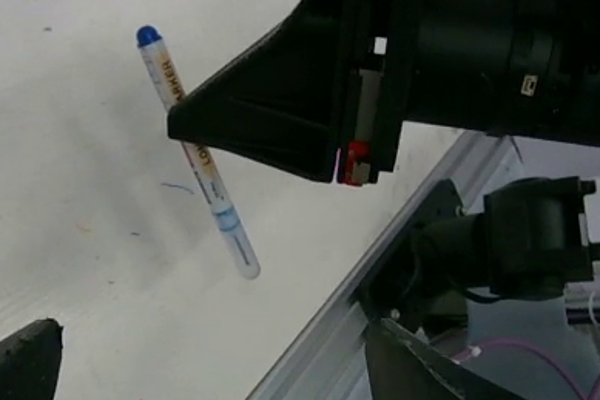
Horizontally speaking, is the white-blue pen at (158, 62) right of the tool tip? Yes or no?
no
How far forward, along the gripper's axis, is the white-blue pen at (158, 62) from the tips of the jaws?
roughly 0.149 m
